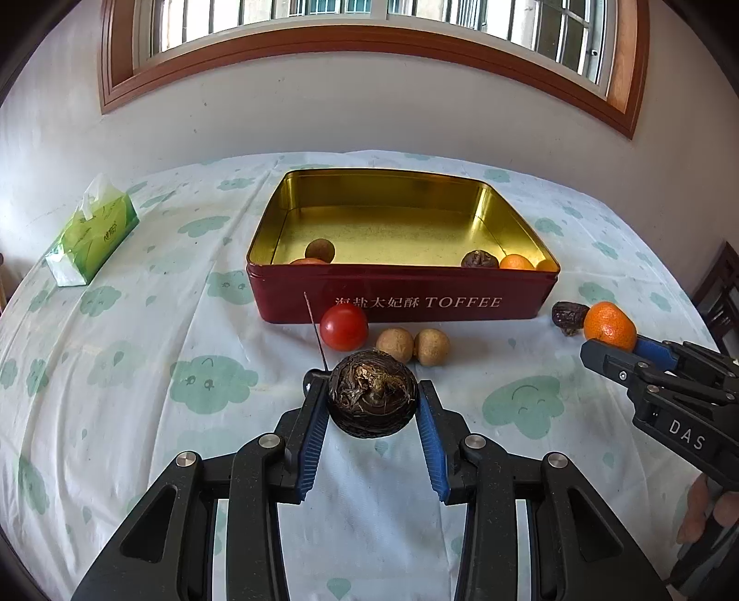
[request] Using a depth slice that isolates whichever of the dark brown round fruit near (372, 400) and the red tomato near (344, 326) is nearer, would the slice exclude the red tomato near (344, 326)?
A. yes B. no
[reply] A.
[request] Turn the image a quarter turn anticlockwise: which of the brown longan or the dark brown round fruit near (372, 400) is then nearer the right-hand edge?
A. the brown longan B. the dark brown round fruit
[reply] B.
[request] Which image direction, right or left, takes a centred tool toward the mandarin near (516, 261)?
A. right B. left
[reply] A.
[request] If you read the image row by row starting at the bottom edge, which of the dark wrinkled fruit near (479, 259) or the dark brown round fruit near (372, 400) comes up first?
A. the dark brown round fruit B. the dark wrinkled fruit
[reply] A.
